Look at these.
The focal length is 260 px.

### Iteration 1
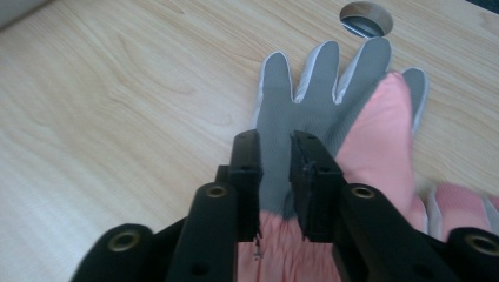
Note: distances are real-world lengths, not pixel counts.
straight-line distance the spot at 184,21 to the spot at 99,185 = 162 mm
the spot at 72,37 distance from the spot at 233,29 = 146 mm
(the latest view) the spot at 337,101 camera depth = 168 mm

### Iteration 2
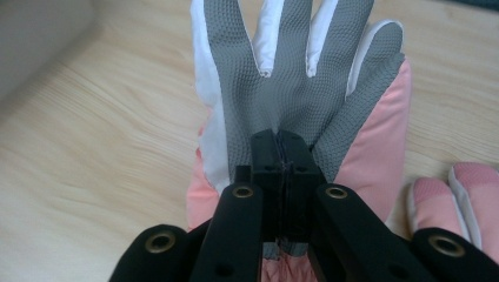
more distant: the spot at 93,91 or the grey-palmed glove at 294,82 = the spot at 93,91
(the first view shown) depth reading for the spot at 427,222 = 140 mm
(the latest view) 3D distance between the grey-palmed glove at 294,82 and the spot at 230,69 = 32 mm
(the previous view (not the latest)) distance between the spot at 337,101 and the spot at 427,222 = 87 mm
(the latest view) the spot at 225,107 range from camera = 118 mm
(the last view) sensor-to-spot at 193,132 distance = 218 mm
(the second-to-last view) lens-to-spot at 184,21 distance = 238 mm
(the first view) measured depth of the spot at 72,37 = 229 mm
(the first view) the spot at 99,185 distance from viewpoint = 173 mm
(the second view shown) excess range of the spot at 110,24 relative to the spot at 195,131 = 73 mm
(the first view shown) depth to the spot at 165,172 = 177 mm
